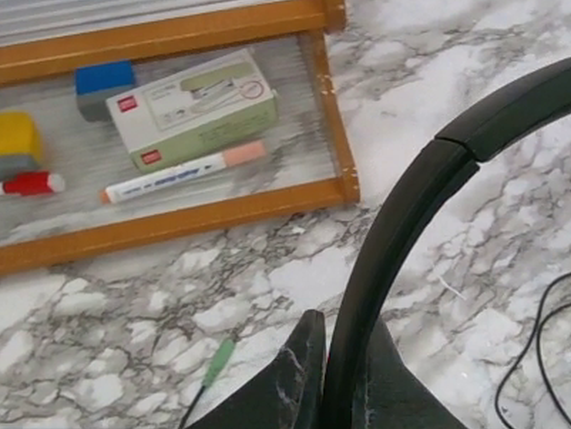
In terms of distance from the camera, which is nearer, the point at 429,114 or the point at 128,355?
the point at 128,355

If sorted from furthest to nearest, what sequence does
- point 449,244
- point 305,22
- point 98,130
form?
point 98,130, point 449,244, point 305,22

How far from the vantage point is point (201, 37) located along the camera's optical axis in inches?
13.98

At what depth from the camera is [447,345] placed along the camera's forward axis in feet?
1.363

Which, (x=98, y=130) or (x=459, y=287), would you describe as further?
(x=98, y=130)

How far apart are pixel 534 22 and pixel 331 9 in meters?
0.289

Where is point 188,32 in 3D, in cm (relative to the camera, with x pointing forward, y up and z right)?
(35.5, 10.0, -5.1)

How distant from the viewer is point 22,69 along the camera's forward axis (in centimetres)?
35.5

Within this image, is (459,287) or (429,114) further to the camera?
(429,114)

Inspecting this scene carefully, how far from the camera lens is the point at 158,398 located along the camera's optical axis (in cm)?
41.9

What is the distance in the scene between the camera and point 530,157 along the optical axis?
48.1 cm

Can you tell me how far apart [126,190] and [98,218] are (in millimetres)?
34

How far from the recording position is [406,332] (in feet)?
1.387

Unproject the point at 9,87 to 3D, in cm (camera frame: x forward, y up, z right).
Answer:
(54.3, 10.2, -22.1)

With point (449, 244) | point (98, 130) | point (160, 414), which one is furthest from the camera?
point (98, 130)

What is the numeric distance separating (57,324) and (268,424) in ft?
1.333

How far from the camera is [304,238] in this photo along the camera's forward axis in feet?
1.526

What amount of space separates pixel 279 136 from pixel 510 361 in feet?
0.816

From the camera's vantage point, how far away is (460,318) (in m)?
0.424

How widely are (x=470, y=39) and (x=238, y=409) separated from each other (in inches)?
20.57

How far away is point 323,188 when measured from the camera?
0.455 metres

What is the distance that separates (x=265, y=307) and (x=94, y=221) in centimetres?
14.4

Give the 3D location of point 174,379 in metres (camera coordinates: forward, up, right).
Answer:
(0.425, -0.112, -0.073)
